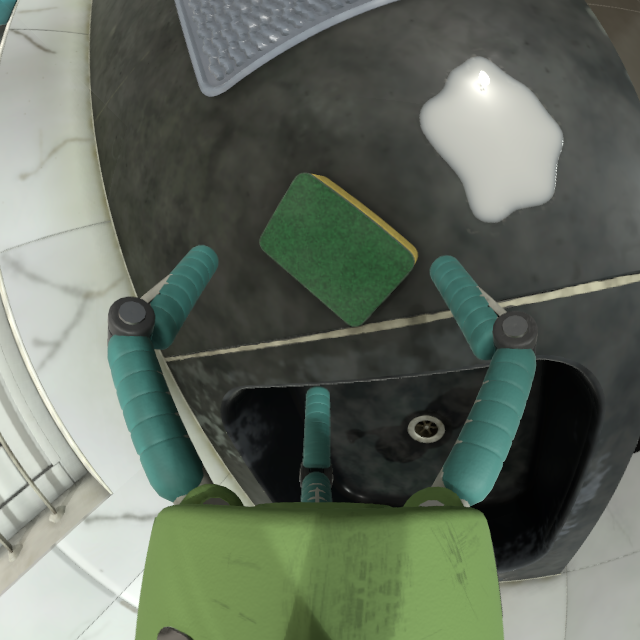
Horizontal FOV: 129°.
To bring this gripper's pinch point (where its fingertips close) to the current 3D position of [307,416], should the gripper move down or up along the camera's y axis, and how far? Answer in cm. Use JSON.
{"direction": "down", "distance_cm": 5.4}

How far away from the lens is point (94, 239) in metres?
0.293

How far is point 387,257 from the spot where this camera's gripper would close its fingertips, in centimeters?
6.4

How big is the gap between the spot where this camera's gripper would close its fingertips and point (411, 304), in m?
0.099

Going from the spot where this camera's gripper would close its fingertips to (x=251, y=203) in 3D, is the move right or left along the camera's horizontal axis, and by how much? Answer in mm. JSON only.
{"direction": "left", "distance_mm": 59}

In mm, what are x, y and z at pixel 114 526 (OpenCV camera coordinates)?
(-267, 269, 232)

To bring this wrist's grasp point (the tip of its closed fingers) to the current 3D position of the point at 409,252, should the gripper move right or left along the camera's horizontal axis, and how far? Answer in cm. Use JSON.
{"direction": "right", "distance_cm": 5.2}

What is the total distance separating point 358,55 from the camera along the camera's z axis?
5.57 inches

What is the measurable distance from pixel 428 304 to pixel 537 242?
0.093 metres

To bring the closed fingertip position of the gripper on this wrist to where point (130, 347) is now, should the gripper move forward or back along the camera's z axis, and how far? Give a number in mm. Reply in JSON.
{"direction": "back", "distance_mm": 70}

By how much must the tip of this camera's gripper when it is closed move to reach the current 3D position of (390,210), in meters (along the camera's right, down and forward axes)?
(0.048, -0.073, 0.053)

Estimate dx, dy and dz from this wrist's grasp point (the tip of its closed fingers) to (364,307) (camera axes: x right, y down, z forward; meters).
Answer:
(0.028, -0.006, 0.054)

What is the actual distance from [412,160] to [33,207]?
1.399 ft

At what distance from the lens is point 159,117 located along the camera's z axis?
0.224 m

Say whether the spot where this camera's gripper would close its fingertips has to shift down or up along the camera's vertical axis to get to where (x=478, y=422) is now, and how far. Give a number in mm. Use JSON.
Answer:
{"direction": "down", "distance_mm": 26}

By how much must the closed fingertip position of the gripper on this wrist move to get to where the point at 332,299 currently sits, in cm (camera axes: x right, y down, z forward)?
(0.7, -1.2, 6.1)

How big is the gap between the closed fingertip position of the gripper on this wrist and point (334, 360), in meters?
0.125

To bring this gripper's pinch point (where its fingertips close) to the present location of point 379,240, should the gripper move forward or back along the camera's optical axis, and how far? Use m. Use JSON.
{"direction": "forward", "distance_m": 0.033}

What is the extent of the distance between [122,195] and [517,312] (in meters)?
0.421

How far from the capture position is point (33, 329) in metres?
0.210
